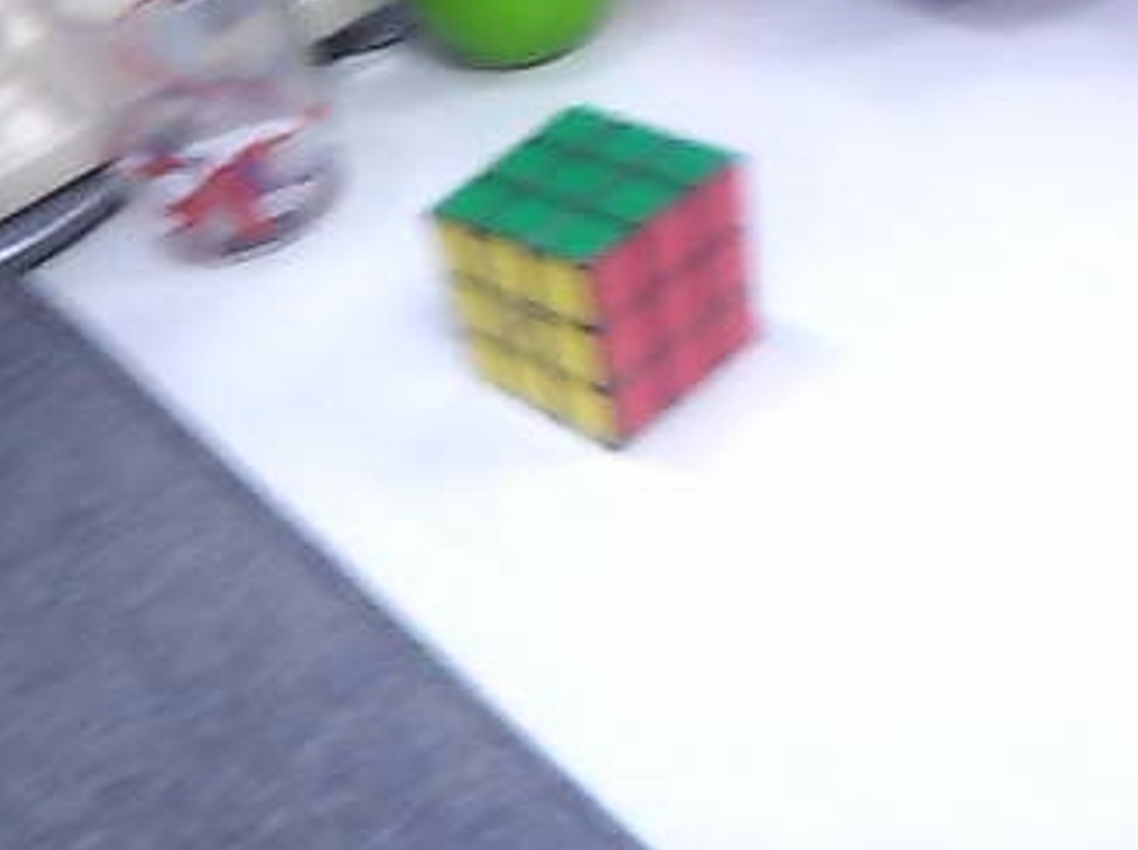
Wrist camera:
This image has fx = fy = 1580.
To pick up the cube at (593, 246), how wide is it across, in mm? 87
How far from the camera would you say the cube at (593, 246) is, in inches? 14.7
